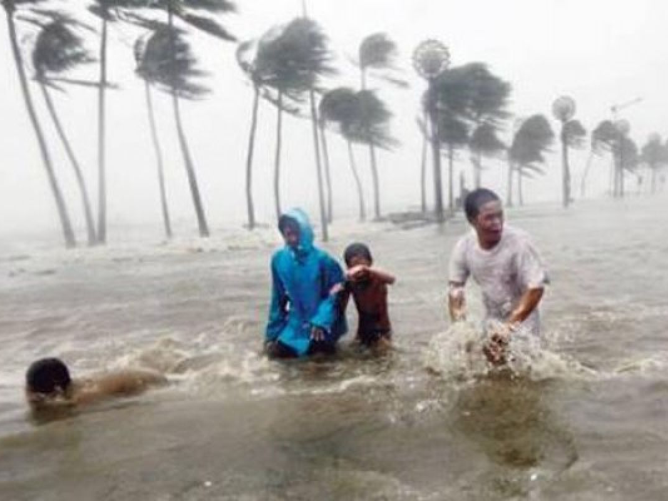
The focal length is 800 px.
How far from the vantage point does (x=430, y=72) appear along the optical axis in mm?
35557

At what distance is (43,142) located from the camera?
29.1 metres

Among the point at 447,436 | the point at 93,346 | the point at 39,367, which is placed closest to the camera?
the point at 447,436

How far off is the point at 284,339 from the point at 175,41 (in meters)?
28.3

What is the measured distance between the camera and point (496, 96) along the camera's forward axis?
5672 centimetres

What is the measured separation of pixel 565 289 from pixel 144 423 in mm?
7494

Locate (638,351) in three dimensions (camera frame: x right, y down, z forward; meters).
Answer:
(2.42, 0.80, 6.40)

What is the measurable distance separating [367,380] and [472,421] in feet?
4.63

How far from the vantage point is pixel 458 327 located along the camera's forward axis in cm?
564

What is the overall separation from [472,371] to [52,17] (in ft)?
88.9

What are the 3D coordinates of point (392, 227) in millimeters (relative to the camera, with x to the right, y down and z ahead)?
(2847, -1147, 39330)

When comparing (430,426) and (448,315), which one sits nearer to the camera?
(430,426)

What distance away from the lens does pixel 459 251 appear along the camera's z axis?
572 cm

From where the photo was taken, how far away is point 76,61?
3038 cm

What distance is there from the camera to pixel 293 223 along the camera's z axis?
21.9 feet

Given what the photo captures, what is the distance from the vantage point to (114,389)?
230 inches

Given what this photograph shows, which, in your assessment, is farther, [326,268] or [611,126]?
[611,126]

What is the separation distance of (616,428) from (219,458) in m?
2.08

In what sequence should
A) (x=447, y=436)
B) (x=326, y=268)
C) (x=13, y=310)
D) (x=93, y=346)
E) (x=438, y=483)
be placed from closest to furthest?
(x=438, y=483), (x=447, y=436), (x=326, y=268), (x=93, y=346), (x=13, y=310)

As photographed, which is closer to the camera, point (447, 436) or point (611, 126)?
point (447, 436)

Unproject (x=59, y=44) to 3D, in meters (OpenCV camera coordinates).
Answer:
(-10.15, -7.61, 29.71)

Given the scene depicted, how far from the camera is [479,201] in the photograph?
17.5ft

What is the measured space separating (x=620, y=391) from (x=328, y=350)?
259 cm
